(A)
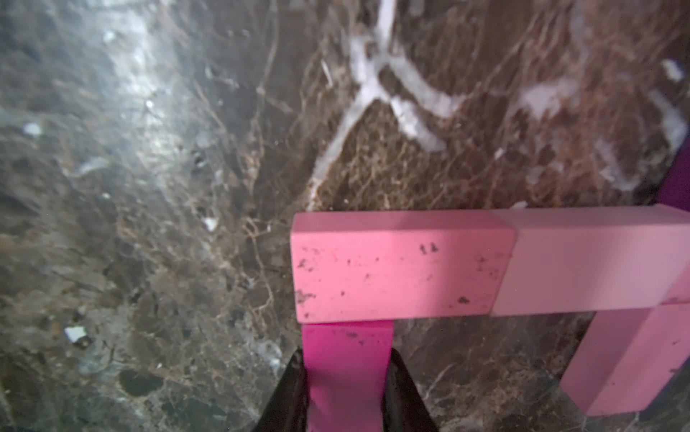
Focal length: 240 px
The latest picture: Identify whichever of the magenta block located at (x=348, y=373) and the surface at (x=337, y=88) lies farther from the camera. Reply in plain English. The magenta block located at (x=348, y=373) is further.
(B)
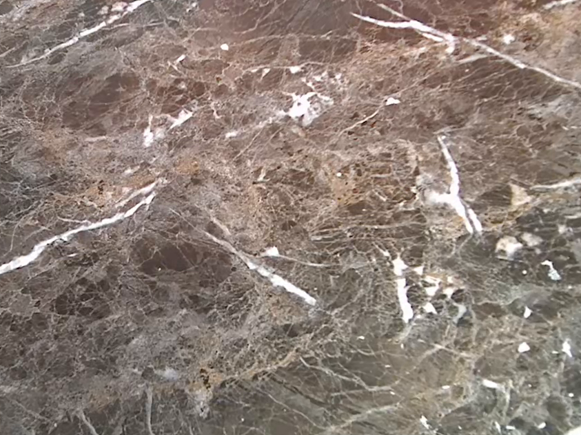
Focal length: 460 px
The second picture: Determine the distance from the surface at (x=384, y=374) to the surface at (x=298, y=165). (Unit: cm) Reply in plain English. Approximately 14.2 cm.
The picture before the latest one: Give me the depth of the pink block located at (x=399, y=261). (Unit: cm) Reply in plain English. Around 6.7 cm.
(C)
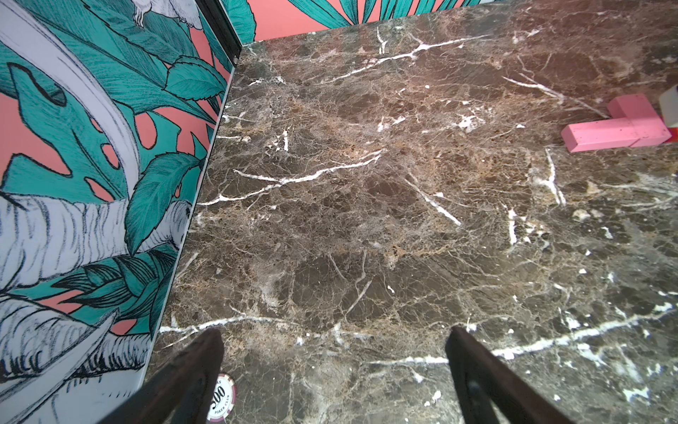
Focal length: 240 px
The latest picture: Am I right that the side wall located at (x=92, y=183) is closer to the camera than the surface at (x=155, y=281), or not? yes
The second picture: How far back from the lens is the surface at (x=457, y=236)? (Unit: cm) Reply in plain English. Looks like 32.5 cm.
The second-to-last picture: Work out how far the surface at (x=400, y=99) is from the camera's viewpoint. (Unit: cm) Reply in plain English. The depth is 37.0 cm.
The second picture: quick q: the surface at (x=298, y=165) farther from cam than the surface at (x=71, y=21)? no
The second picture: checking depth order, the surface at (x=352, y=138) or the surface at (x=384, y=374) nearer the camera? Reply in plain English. The surface at (x=384, y=374) is closest.
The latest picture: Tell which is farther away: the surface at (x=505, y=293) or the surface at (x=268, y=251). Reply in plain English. It would be the surface at (x=268, y=251).
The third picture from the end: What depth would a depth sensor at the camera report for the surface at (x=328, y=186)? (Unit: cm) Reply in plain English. It's roughly 7.2 cm from the lens.
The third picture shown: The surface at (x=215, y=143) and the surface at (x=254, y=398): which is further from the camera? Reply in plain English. the surface at (x=215, y=143)
